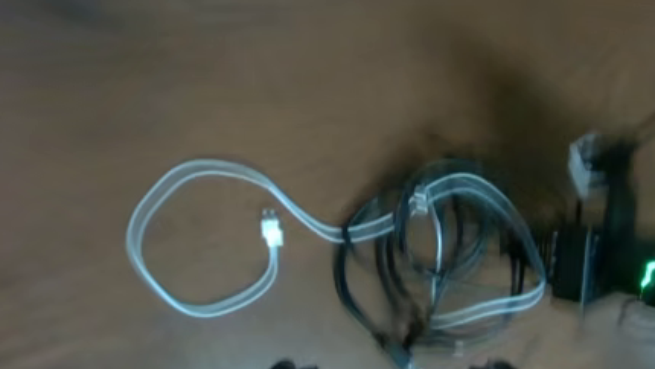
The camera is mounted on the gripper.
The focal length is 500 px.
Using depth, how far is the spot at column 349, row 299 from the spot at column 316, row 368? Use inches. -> 2.5
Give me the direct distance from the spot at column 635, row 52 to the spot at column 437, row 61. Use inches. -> 11.4
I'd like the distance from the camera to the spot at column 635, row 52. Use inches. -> 22.9
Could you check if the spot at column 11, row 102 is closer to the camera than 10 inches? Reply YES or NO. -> NO
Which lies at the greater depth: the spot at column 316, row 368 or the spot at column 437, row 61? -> spot at column 437, row 61
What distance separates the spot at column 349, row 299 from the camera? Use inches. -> 16.7
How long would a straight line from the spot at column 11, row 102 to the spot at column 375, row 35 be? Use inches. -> 11.7
